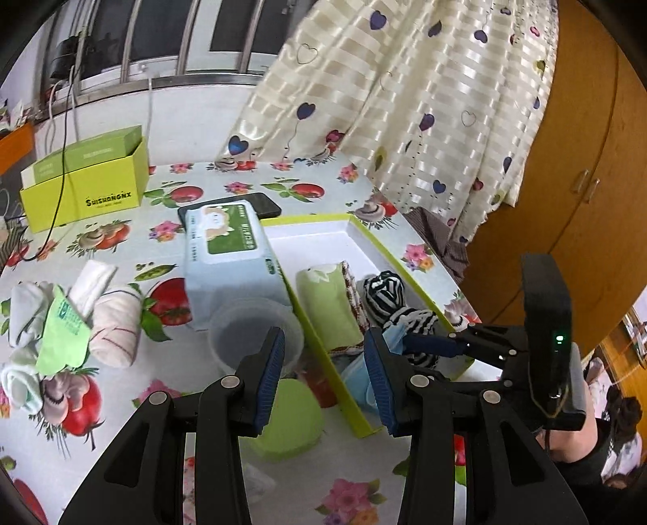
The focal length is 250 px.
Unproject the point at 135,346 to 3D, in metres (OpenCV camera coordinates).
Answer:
(-0.159, 0.064, 0.162)

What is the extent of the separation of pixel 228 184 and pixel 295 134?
0.596ft

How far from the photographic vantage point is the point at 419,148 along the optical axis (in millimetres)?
625

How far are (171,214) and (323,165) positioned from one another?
0.345m

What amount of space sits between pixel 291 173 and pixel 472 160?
530mm

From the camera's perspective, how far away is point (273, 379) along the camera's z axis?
91 mm

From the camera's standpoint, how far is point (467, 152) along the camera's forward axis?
57.2 cm

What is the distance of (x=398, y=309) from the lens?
0.249 meters

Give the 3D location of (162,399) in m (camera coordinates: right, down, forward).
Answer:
(-0.053, 0.042, 0.062)

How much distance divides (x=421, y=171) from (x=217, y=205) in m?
0.646

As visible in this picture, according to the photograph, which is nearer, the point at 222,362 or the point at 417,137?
the point at 222,362

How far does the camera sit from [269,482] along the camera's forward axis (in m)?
0.127

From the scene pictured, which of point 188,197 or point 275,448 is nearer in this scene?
point 275,448

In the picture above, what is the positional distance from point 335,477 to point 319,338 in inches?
4.57

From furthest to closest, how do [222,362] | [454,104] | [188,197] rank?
[454,104] → [188,197] → [222,362]

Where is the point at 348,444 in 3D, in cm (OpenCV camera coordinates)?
(2.1, 13.7, 16.3)

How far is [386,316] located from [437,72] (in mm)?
537

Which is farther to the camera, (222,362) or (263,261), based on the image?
(263,261)

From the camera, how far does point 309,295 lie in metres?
0.235

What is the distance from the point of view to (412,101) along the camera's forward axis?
1.457 ft

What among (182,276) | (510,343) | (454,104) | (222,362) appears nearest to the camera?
(222,362)

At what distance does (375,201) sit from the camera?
1.393ft

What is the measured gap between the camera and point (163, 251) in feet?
0.857
